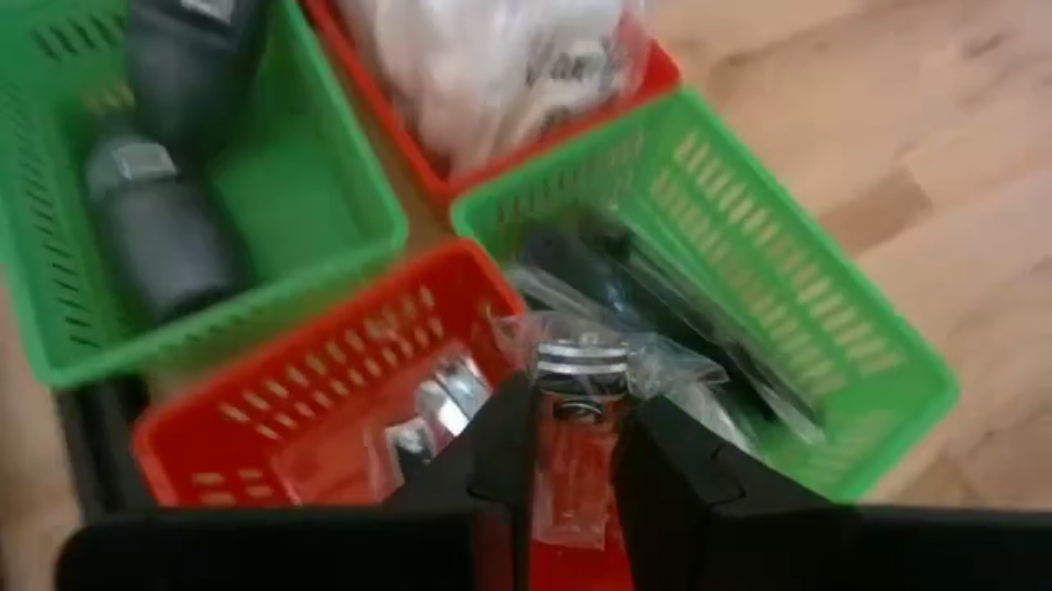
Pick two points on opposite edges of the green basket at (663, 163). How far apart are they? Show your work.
Real size ≈ 15.6 cm
Opposite edges: (559, 151), (930, 425)
Size in pixels = √((930 - 559)² + (425 - 151)²) = 461 px
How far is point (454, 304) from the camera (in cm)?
19.7
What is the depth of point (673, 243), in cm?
24.7
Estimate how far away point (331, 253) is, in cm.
22.7
